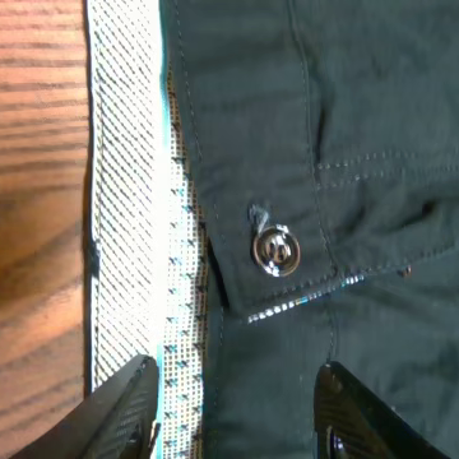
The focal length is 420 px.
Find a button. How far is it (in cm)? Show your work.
Pixel: (277, 249)
Edges: (261, 232), (292, 271)
Span in pixels = sqrt((292 - 261)^2 + (271 - 232)^2) = 50 px
True span ≈ 1.6 cm
Depth = focal length * true span / span in pixels = 420 * 1.6 / 50 = 13.4 cm
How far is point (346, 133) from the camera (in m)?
0.145
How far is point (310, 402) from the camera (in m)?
0.147
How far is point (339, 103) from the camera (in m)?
0.144
